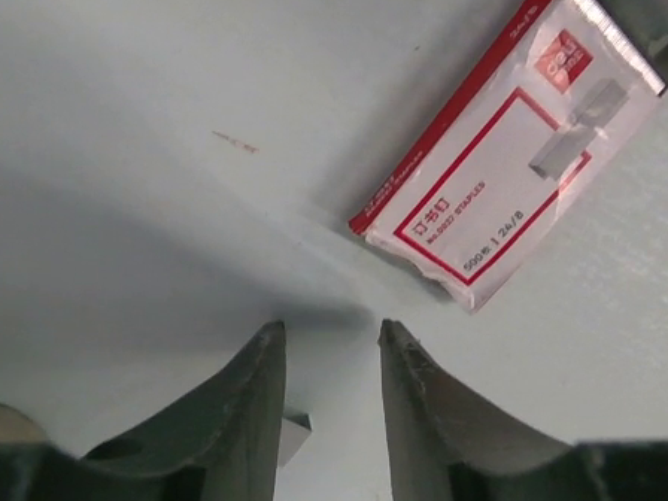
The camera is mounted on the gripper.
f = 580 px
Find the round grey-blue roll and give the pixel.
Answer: round grey-blue roll not visible
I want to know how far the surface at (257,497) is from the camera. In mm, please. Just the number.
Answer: 108
